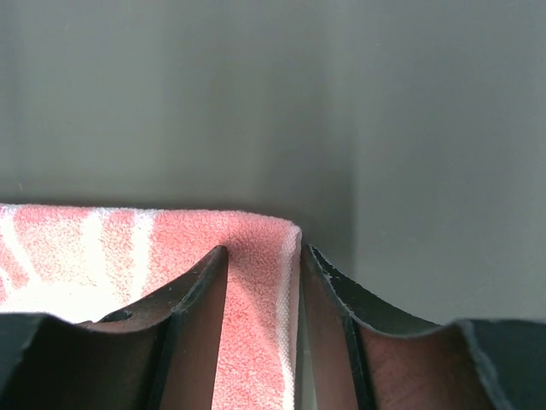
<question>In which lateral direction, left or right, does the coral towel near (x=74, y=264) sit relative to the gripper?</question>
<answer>Confirmed: left.</answer>
